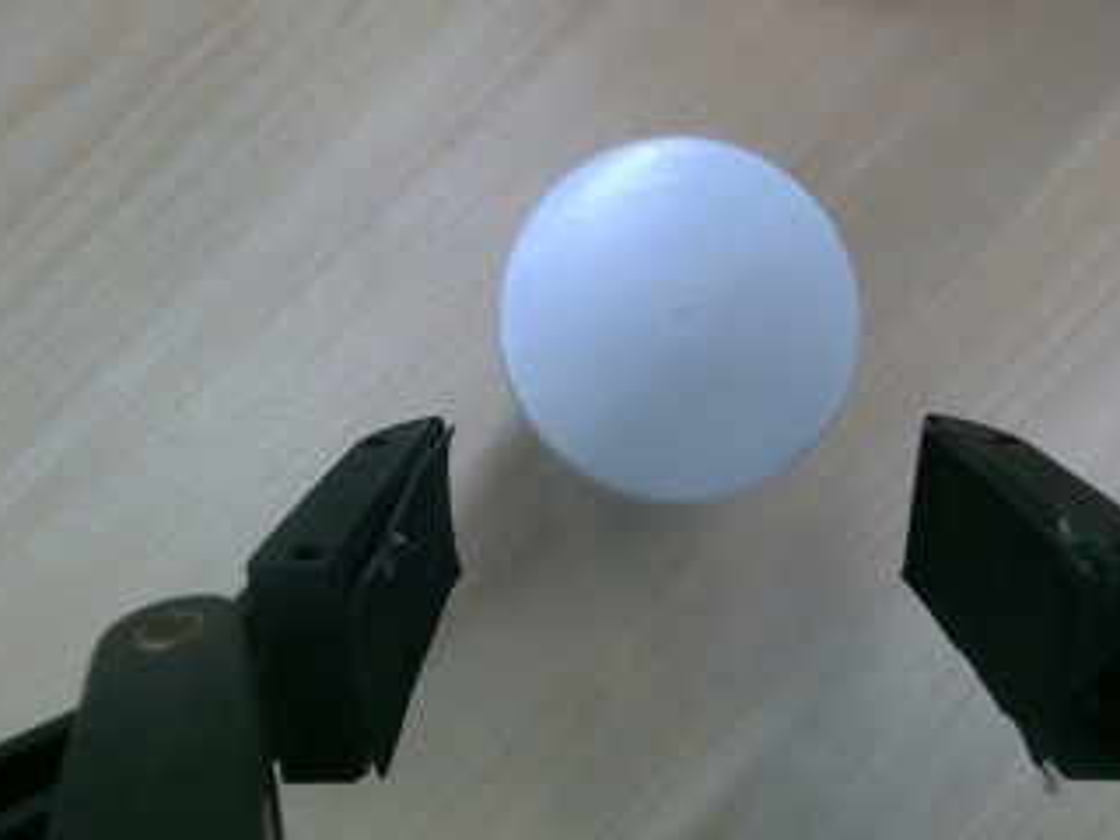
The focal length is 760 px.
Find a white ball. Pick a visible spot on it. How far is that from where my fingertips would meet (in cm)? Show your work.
Where the fingertips would meet: pixel (674, 470), depth ≈ 11.4 cm
White ball: pixel (684, 299), depth ≈ 8.3 cm
Forward = object depth - fingertip depth = 8.3 - 11.4 = -3.1 cm
Right of the fingertips ≈ -0.1 cm
Down from the fingertips ≈ -2.1 cm
Distance = sqrt(forward^2 + right^2 + down^2) = sqrt((-3.1)^2 + (-0.1)^2 + (-2.1)^2) = 3.7 cm
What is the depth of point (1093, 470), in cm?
15.0
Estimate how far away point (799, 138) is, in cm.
14.1
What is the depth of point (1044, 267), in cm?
14.8
